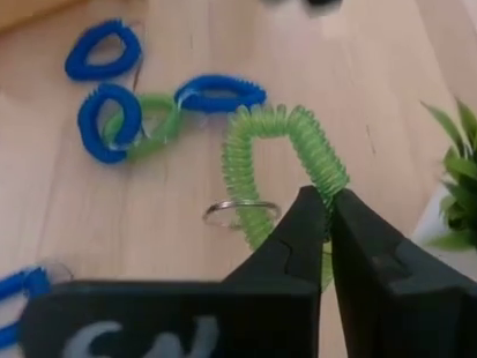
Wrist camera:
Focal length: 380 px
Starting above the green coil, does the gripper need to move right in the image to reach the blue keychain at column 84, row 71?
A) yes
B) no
B)
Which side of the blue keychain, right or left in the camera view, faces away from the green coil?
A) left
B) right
A)
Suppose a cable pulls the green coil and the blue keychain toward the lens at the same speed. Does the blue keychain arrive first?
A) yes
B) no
B)
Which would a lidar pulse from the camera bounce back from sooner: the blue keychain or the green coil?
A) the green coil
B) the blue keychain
A)
